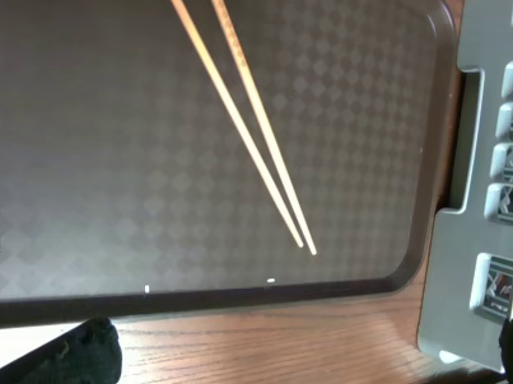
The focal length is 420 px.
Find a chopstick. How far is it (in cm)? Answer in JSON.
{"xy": [229, 26], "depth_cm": 30.2}
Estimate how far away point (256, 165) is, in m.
0.329
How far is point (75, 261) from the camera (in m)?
0.268
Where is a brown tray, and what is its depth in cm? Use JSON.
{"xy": [82, 193], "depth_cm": 26.5}
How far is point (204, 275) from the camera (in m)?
0.318
